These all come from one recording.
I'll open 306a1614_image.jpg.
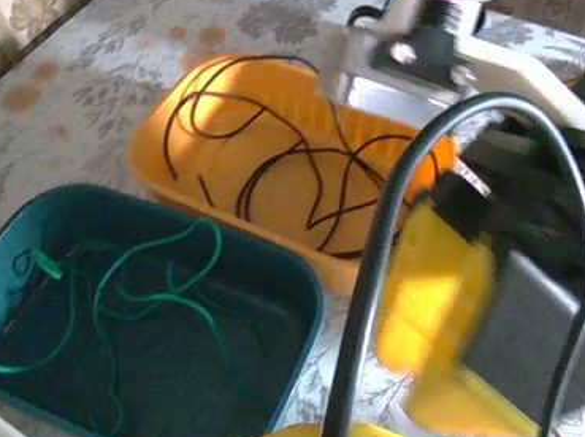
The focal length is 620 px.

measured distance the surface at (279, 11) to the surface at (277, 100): 0.170 m.
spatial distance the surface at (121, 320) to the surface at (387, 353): 0.293 m.
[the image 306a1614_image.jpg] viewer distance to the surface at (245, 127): 0.575 m.
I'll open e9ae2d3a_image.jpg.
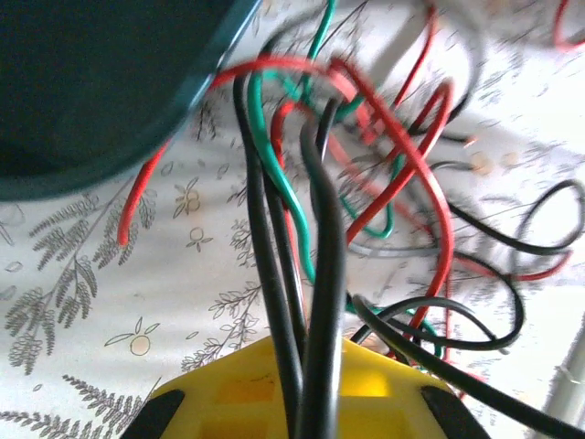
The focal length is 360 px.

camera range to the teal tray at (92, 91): 0.143 m.
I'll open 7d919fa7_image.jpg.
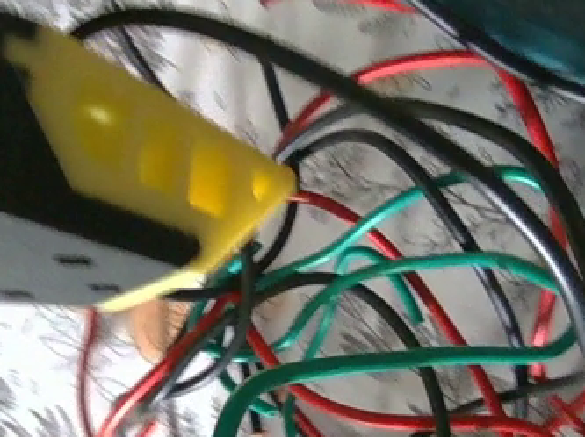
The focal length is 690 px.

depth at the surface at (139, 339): 0.232 m.
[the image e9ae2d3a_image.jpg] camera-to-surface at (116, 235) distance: 0.147 m.
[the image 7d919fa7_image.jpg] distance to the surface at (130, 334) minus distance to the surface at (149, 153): 0.138 m.
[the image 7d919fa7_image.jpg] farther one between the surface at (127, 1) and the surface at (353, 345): The surface at (127, 1).
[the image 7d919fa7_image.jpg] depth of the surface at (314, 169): 0.216 m.
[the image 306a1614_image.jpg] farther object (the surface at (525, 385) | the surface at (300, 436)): The surface at (525, 385).
